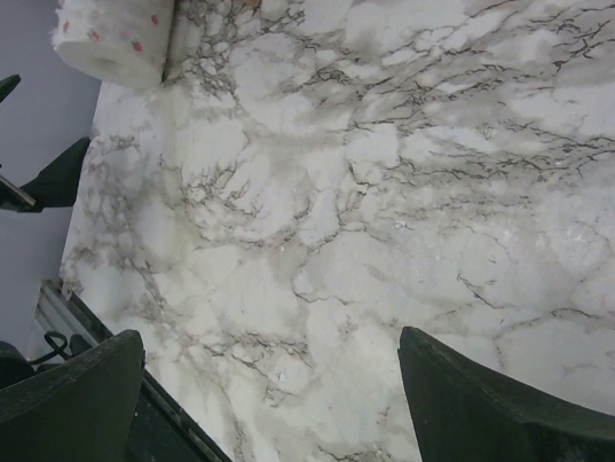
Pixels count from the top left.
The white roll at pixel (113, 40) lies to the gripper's left.
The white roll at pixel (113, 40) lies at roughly 444 millimeters from the camera.
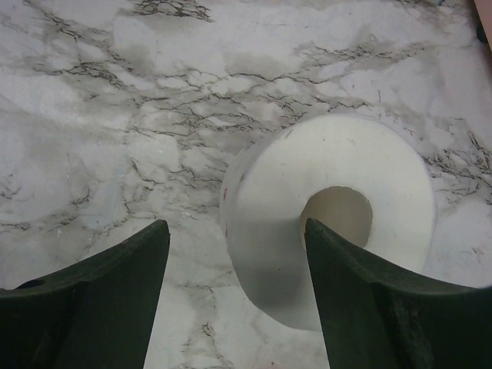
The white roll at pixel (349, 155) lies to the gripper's right.
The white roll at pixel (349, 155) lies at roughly 149 millimeters from the camera.
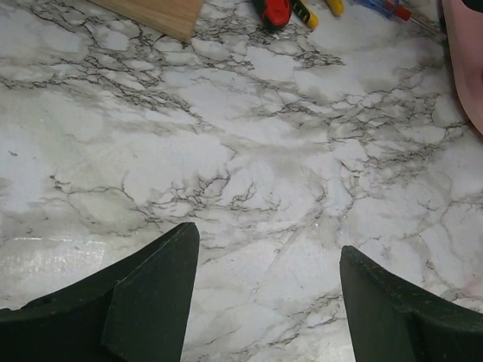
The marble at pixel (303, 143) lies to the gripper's right.
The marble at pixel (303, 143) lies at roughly 368 millimeters from the camera.
